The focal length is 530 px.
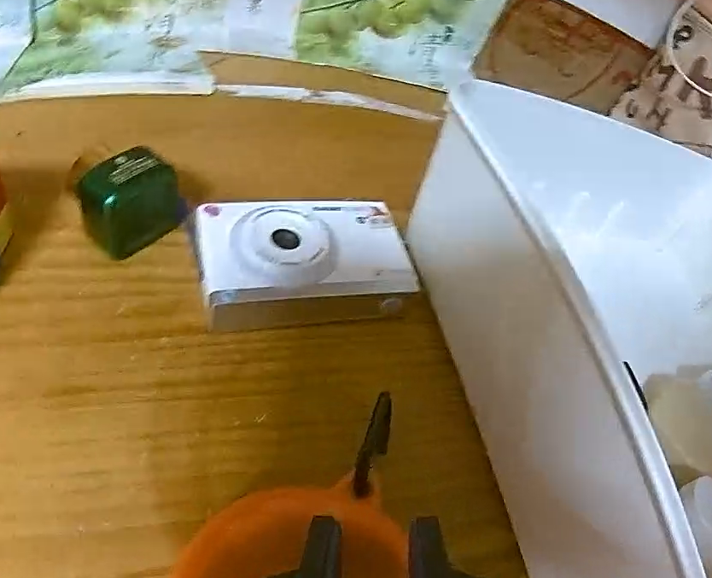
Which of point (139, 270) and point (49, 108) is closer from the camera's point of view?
point (139, 270)

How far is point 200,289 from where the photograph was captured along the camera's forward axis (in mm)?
219

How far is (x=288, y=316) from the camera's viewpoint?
8.39 inches

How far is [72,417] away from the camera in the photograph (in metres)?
0.168

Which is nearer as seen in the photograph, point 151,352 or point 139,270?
point 151,352

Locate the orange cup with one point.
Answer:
[235,557]

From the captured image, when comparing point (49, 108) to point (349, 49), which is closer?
point (49, 108)

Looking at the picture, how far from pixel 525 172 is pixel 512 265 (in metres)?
0.113

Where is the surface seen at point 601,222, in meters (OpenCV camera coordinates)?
(0.158, -0.049, 0.318)

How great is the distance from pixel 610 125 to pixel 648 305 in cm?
12.4

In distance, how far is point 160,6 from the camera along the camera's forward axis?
0.343 metres

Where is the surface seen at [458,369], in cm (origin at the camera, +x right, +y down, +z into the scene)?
(4.4, 3.4, 22.0)

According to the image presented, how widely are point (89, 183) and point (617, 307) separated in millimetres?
288

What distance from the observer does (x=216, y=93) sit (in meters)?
0.318

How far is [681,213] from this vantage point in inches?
12.82

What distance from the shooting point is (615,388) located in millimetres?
130

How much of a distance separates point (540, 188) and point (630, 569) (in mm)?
215

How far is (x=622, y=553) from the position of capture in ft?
0.397

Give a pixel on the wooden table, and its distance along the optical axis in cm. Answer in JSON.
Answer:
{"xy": [27, 426], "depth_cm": 16.1}
